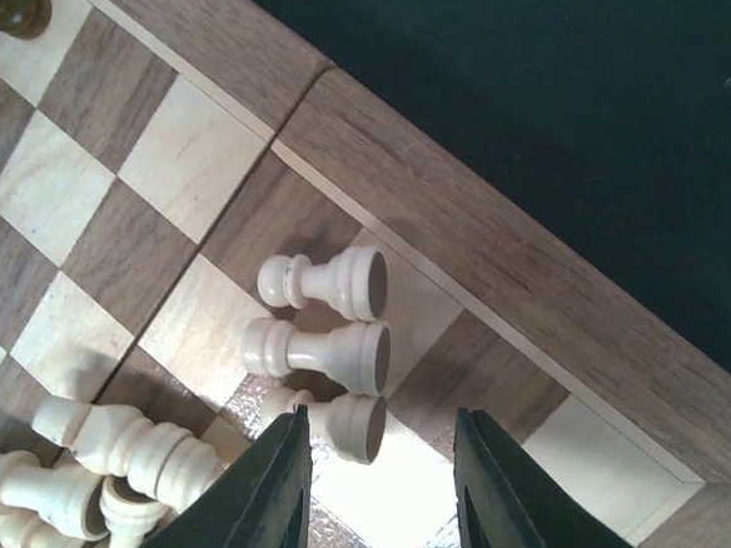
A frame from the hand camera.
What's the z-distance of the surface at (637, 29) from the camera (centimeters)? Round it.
12

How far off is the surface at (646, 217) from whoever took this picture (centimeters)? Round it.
12

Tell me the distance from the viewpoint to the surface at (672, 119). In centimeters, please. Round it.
12

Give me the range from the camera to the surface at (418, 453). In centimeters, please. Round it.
12

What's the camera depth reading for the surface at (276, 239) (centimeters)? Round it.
12

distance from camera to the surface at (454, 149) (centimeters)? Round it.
13

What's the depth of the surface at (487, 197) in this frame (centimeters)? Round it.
11

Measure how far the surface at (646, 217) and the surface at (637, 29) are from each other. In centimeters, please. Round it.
5

